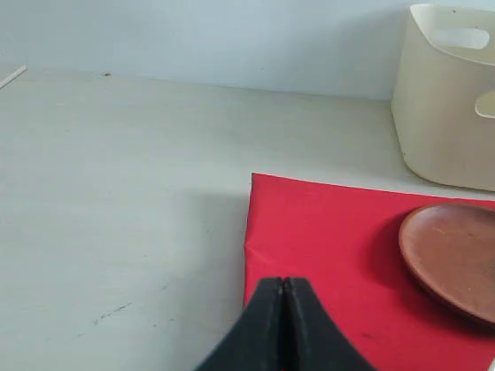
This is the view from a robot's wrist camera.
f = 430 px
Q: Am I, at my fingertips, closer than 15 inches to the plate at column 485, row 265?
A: yes
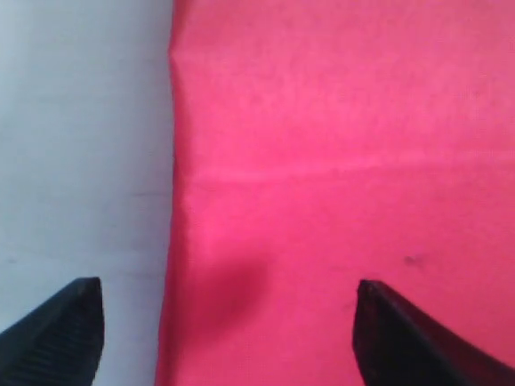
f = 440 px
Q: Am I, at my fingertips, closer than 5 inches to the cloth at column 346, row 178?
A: yes
